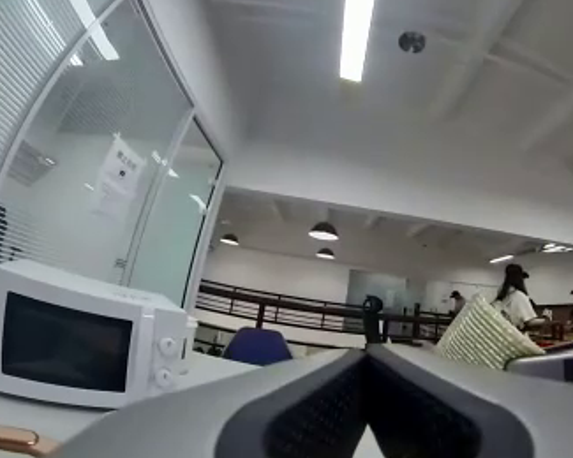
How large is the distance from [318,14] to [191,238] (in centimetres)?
231.5

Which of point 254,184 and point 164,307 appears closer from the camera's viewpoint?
point 164,307

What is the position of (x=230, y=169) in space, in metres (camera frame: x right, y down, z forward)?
(-0.674, -0.687, 3.147)

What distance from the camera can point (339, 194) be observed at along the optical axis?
116.52 inches

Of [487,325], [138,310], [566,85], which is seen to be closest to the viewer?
[487,325]

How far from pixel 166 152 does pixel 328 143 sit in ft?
6.111

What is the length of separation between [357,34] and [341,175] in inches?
64.00

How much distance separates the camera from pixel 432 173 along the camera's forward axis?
2.827 meters

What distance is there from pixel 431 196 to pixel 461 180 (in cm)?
48.1

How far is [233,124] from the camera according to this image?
2.881 m

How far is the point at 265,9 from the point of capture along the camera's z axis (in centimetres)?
185.0

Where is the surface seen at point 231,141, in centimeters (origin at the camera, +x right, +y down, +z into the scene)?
(-63.5, -97.0, 296.1)

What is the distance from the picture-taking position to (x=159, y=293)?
2279 mm

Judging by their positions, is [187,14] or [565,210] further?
[565,210]

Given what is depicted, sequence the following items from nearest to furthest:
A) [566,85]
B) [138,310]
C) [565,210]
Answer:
1. [138,310]
2. [566,85]
3. [565,210]

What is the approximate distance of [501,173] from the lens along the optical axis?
266.7 centimetres

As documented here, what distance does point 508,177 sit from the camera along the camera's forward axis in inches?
104.00

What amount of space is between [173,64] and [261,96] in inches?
62.14

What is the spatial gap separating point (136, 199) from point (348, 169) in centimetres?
217.8

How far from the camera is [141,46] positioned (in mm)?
1370

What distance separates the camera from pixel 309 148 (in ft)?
10.225

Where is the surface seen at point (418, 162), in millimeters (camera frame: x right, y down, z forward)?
(1576, -813, 2878)

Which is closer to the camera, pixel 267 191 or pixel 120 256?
pixel 120 256
